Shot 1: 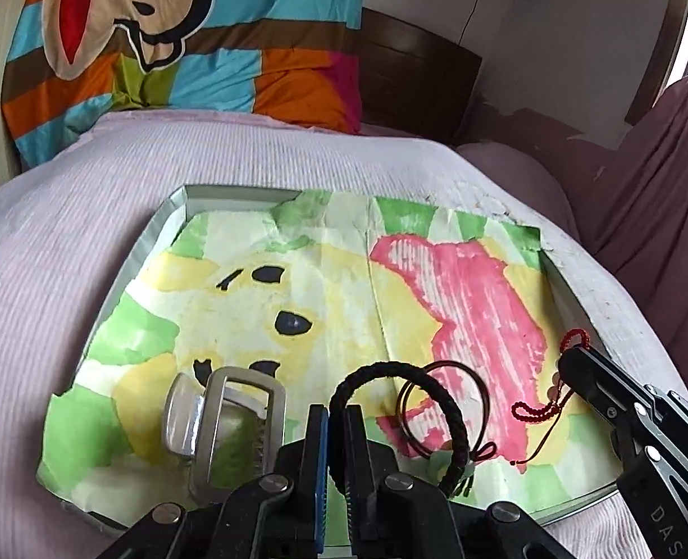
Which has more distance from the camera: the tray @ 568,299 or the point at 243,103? Comparing the tray @ 568,299 and the point at 243,103, the more distant object is the point at 243,103.
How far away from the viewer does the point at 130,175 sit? The estimated depth of the point at 130,175 from the camera is 261 millimetres.
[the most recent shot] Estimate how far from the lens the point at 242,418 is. From the lens, the point at 242,418 is about 155 millimetres away.
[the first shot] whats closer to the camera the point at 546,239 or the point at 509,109 Out of the point at 546,239 and the point at 509,109, closest to the camera is the point at 546,239.
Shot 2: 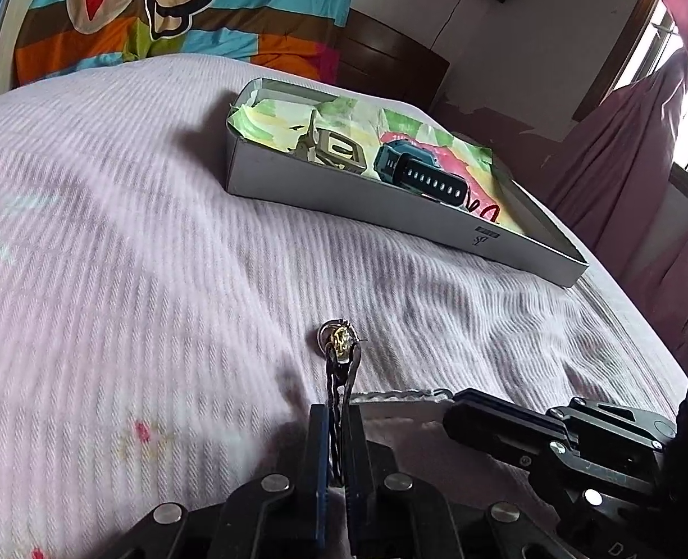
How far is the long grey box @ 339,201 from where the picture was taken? Along the camera's viewing axis, the long grey box @ 339,201 is 206 millimetres out.
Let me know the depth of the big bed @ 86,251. From the viewpoint of this photo, the big bed @ 86,251 is 95 millimetres away.
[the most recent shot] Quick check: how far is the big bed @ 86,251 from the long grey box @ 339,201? In the real scene, the big bed @ 86,251 and the long grey box @ 339,201 are separated by 144 millimetres, point to point.
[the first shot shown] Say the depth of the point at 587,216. The point at 587,216 lies at roughly 869 millimetres from the camera.
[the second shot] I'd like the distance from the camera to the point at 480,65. The depth of the point at 480,65 is 1437 millimetres.
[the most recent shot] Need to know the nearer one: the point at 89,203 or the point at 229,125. Between the point at 89,203 and the point at 229,125, the one closer to the camera is the point at 89,203.
